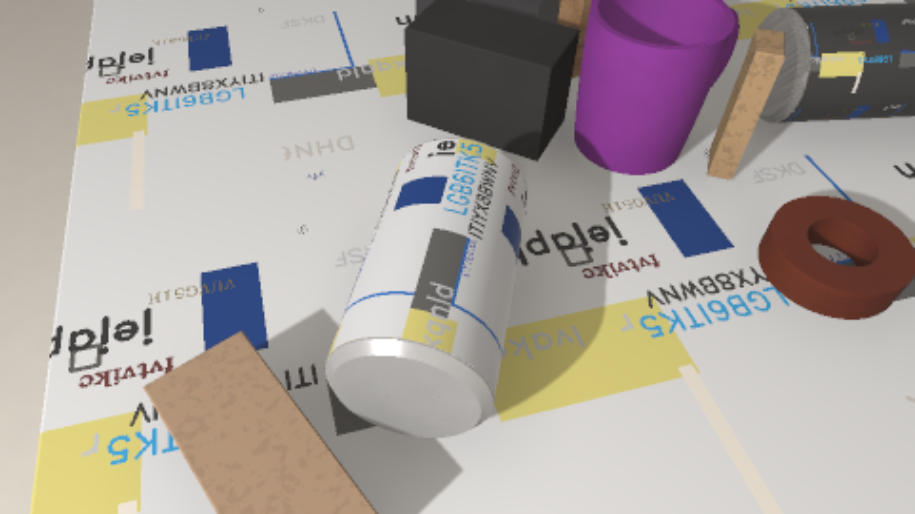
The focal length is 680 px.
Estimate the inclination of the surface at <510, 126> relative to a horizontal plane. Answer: about 90°
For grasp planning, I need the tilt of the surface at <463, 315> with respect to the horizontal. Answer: about 32°
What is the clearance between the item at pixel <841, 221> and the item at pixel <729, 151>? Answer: about 3.8 centimetres
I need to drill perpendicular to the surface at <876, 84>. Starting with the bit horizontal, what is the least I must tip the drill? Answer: about 12°
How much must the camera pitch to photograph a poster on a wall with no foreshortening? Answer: about 48°
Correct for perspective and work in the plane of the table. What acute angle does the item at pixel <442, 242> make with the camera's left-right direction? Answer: about 80°
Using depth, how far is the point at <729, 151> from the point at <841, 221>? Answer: about 6.7 centimetres
